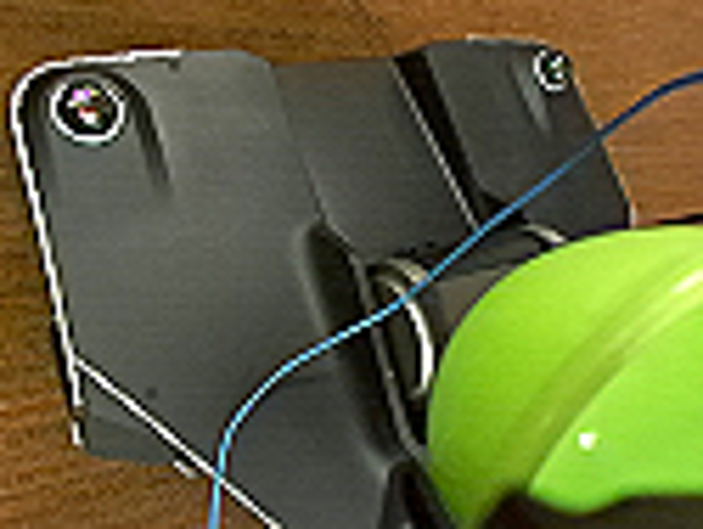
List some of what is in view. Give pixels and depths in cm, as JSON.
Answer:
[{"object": "lime-green bowl", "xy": [638, 379], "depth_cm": 14.4}]

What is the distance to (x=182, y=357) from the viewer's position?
1.308ft

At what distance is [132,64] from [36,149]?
112 millimetres

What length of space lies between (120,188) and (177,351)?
0.144 meters

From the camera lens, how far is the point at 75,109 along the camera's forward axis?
0.409 metres

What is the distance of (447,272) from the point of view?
39.8 centimetres

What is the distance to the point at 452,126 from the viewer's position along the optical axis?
58.2 cm

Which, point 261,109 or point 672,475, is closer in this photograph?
point 672,475

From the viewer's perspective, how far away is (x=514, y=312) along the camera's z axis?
0.129 meters

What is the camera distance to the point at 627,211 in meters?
0.665

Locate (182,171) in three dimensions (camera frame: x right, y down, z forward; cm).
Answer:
(-14.7, -8.1, 44.6)

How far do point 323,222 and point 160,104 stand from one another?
0.179 m

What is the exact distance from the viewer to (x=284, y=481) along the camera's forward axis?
1.303 ft

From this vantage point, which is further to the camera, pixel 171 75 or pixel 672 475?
pixel 171 75

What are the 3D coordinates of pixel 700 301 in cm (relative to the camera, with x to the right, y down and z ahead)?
(6.9, 0.7, 10.2)

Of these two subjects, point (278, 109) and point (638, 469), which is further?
point (278, 109)

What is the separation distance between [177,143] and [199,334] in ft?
0.564

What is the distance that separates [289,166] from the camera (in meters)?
0.483
